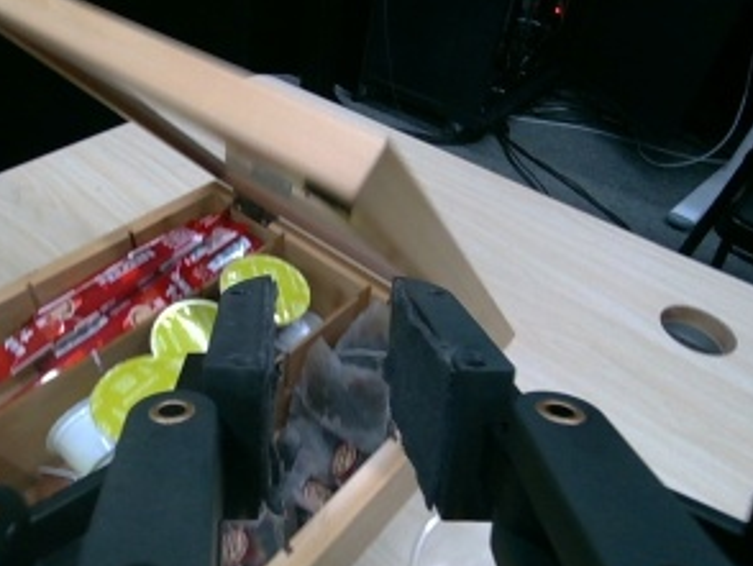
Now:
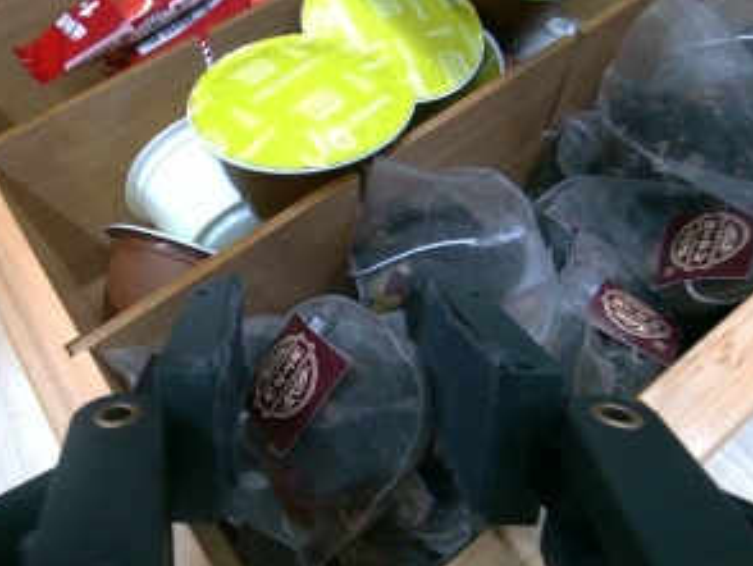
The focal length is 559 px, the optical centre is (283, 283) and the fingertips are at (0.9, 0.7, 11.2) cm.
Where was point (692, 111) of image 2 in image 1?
[335, 395]
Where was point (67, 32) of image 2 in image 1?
[13, 350]
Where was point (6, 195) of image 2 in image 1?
out of view
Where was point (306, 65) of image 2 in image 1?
[151, 379]
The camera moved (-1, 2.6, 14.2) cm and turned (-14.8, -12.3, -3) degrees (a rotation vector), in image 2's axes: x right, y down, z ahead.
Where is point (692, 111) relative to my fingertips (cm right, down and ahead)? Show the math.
In image 1: (335, 395)
Lens distortion: small
Corrected for the turn = (335, 395) rotated by (14.8, 12.3, 3) degrees = (456, 256)
Parallax in x = 456 - 692 = -236 px
Pixels from centre = 456 - 283 = 173 px
Depth = (focal length * move right - pixels from centre * move ahead) / parallax = (559 * (-1) - 173 * 14.2) / (-236) = (-559 - 2456.6) / (-236) = -3015.6 / (-236) = 12.8 cm
Right of the camera = (x - centre x) * depth / focal length = (692 - 283) * 12.8 / 559 = 9.4 cm
Down from the camera = (y - centre y) * depth / focal length = (111 - 283) * 12.8 / 559 = -3.9 cm
From the fingertips = (right, down, depth) - fingertips = (9.4, -3.9, 12.8) - (0.9, 0.7, 11.2) = (8.5, -4.6, 1.6) cm
Between the fingers? no
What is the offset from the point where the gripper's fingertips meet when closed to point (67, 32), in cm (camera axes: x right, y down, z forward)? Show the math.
In image 1: (13, 350)
Lens distortion: small
Corrected for the turn = (13, 350) rotated by (14.8, 12.3, 3) degrees = (149, 194)
Parallax in y = 194 - 32 = 162 px
Pixels from centre = 194 - 283 = -89 px
Depth = (focal length * move down - pixels from centre * move ahead) / parallax = (559 * 2.6 - (-89) * 14.2) / 162 = (1453.4 - (-1263.8)) / 162 = 2717.2 / 162 = 16.8 cm
Right of the camera = (x - centre x) * depth / focal length = (67 - 283) * 16.8 / 559 = -6.5 cm
Down from the camera = (y - centre y) * depth / focal length = (32 - 283) * 16.8 / 559 = -7.5 cm
From the fingertips = (right, down, depth) - fingertips = (-6.5, -7.5, 16.8) - (0.9, 0.7, 11.2) = (-7.4, -8.2, 5.6) cm
Between the fingers? no
